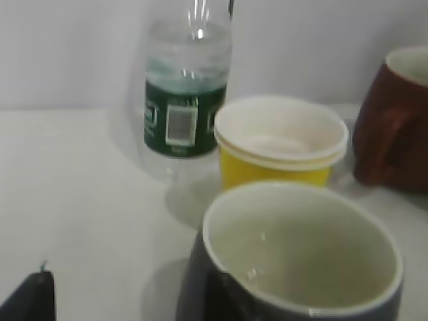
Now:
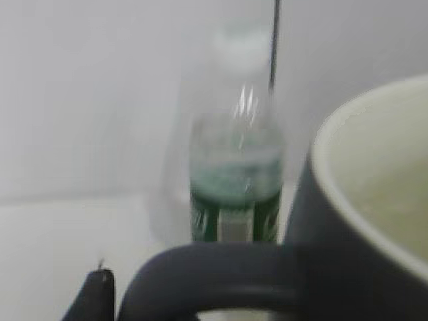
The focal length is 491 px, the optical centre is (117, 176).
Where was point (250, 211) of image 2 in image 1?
[195, 101]
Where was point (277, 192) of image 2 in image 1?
[222, 87]
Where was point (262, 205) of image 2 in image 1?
[206, 97]
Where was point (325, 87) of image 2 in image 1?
[277, 13]
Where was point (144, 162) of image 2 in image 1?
[108, 77]
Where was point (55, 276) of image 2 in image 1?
[17, 166]
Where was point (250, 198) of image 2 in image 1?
[196, 90]
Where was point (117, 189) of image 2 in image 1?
[81, 103]
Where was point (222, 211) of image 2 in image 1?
[170, 101]
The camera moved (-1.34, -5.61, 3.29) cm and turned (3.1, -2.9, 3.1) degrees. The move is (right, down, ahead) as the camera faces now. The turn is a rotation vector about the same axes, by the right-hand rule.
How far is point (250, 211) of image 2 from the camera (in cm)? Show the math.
Match in image 1: (195, 101)
Lens distortion: small
Corrected for the turn = (195, 101) rotated by (-3.1, 2.9, -3.1) degrees = (217, 123)
Disparity in y = 123 − 211 = -88 px
Pixels from centre = 123 − 176 = -53 px
Depth = (focal length × move down − pixels from centre × move ahead) / disparity = (491 × (-5.61) − (-53) × 3.29) / (-88) = (-2754.51 − (-174.37)) / (-88) = -2580.14 / (-88) = 29.3 cm
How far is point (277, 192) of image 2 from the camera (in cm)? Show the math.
Match in image 1: (222, 87)
Lens distortion: small
Corrected for the turn = (222, 87) rotated by (-3.1, 2.9, -3.1) degrees = (243, 107)
Disparity in y = 107 − 192 = -85 px
Pixels from centre = 107 − 176 = -69 px
Depth = (focal length × move down − pixels from centre × move ahead) / disparity = (491 × (-5.61) − (-69) × 3.29) / (-85) = (-2754.51 − (-227.01)) / (-85) = -2527.5 / (-85) = 29.7 cm
